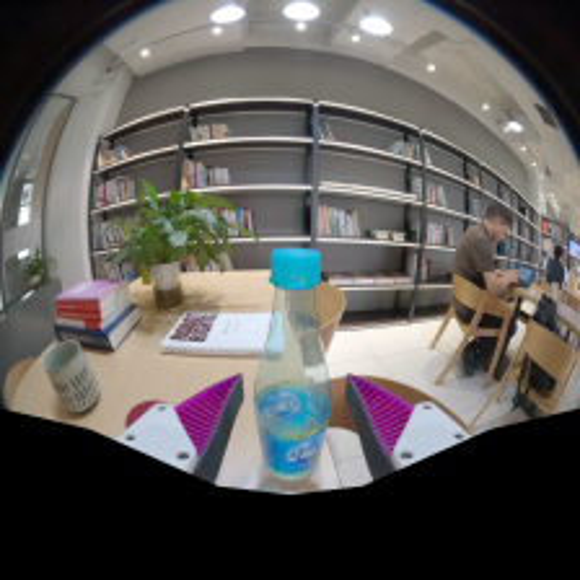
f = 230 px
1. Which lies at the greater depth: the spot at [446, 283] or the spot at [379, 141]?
The spot at [446, 283]
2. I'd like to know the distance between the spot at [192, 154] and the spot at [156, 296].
1.72 metres
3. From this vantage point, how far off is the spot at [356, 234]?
1.92 metres
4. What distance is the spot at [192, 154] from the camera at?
1.65 metres
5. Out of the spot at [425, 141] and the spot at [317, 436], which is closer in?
The spot at [317, 436]
